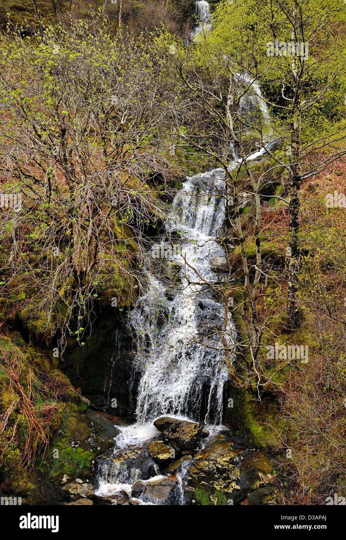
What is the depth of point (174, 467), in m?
6.426
